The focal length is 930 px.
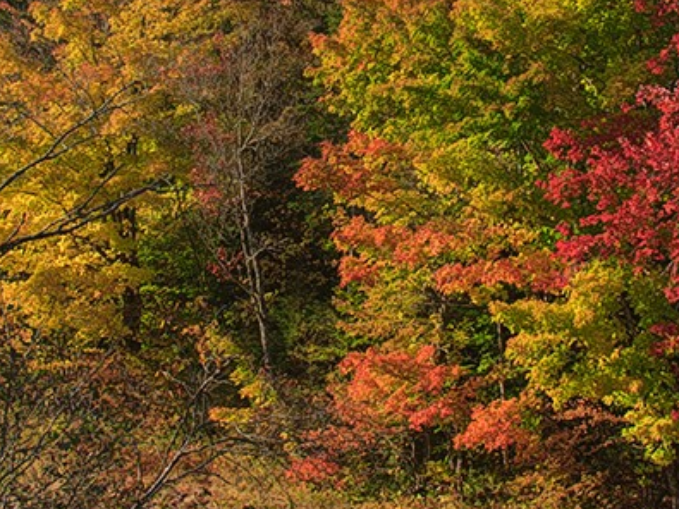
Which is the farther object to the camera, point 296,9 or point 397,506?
point 296,9

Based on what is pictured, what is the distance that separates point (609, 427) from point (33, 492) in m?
12.1

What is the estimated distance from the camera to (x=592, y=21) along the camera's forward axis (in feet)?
41.0

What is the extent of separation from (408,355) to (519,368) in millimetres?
1820

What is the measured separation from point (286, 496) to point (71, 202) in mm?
6085

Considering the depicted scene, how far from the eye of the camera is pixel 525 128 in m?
12.8

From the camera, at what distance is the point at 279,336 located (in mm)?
19176

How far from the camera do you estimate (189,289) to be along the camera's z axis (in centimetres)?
1947

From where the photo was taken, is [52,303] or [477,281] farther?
[52,303]

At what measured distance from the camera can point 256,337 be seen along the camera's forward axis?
19135 mm

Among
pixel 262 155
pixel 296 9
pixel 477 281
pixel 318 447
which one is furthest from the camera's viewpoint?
pixel 296 9

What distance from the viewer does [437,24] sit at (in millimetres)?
13480

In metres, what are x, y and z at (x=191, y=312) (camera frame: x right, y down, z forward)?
(-2.99, 1.15, 18.86)

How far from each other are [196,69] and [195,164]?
6.20ft

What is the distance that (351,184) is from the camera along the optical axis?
46.4 feet

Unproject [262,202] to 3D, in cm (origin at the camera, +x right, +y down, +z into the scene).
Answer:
(-173, -118, 2069)

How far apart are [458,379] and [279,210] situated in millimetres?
7274

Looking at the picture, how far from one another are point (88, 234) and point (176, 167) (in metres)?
2.00

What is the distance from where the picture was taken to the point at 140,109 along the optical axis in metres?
16.4

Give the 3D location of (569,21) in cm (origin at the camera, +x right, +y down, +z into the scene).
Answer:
(309, -312, 1230)

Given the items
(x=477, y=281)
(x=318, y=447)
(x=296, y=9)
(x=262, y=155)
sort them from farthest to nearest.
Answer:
1. (x=296, y=9)
2. (x=262, y=155)
3. (x=318, y=447)
4. (x=477, y=281)

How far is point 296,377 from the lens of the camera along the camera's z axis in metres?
18.6

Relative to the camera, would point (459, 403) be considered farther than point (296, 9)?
No
